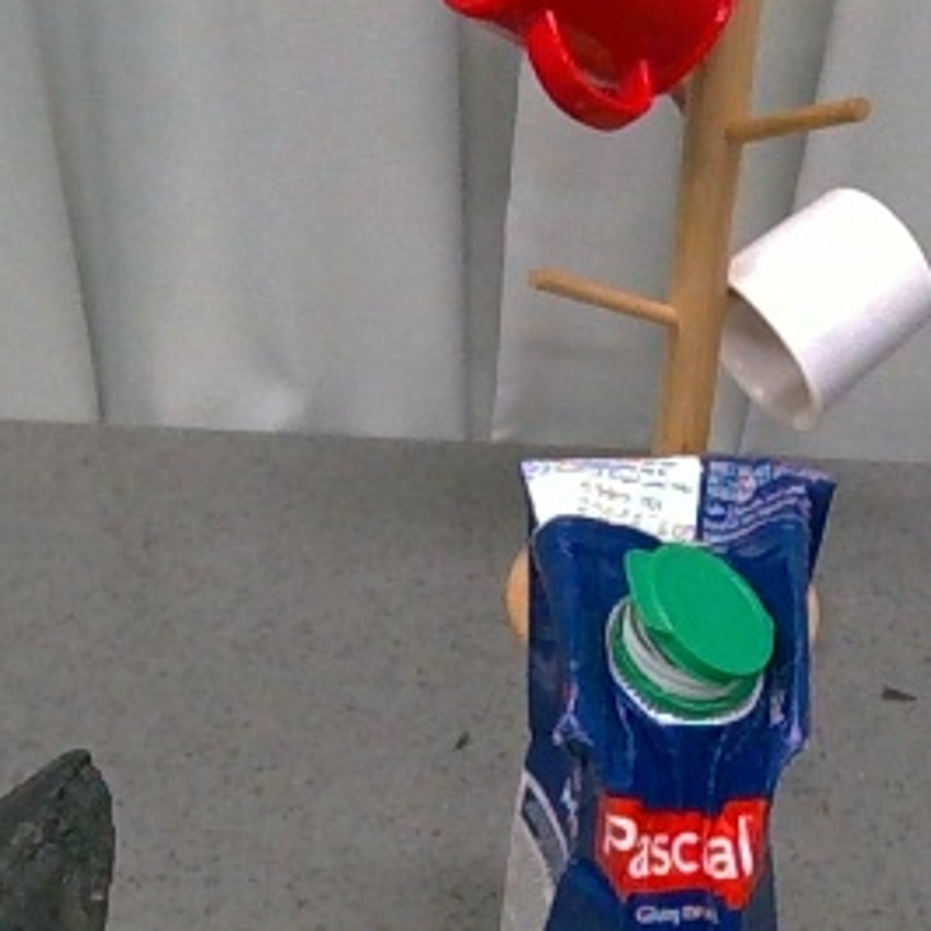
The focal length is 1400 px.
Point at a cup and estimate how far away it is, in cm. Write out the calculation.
Position in the image: (831, 285)
Edges: (736, 377), (902, 221)
Apparent span = sqrt((902 - 736)^2 + (377 - 221)^2) = 228 px
Physical span ≈ 8.9 cm
Depth = focal length * physical span / apparent span = 1400 * 8.9 / 228 = 54.6 cm
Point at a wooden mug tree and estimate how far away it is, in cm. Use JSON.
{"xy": [722, 127], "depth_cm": 46.3}
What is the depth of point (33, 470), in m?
0.658
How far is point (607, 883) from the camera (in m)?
0.268
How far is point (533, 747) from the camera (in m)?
0.342
